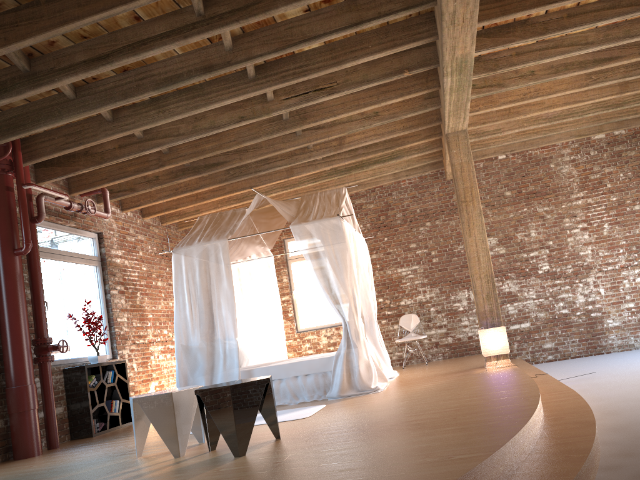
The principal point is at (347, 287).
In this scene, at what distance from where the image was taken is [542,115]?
845 cm

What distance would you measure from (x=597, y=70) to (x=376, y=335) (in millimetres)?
4410

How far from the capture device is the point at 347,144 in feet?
25.5

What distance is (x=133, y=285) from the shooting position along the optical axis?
27.4 feet

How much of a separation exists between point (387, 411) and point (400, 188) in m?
6.08

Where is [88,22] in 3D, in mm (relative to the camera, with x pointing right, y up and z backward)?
(-1885, 1919, -3995)

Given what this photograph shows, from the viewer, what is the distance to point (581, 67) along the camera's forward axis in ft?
22.0

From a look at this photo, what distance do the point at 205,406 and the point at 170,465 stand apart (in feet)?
1.54

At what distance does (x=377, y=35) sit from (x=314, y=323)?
5895mm

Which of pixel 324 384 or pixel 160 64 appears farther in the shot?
pixel 324 384

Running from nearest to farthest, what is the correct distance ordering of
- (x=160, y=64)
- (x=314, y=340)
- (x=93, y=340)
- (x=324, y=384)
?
(x=160, y=64)
(x=324, y=384)
(x=93, y=340)
(x=314, y=340)

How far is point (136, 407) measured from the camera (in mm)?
4475

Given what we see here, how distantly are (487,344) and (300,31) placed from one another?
161 inches

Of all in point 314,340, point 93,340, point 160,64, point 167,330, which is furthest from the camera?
point 314,340

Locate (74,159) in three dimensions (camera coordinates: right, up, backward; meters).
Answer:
(-3.26, 1.53, -6.57)

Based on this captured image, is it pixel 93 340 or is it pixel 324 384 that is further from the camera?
pixel 93 340

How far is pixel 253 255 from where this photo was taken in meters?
8.60

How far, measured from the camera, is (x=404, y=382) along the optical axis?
6960 mm

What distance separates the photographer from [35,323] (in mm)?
6004

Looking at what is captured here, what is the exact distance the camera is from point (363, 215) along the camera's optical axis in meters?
10.1

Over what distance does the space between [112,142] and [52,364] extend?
2.71 metres

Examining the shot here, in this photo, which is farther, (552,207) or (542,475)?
(552,207)

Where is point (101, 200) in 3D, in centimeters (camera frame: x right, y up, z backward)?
(-348, 123, -779)
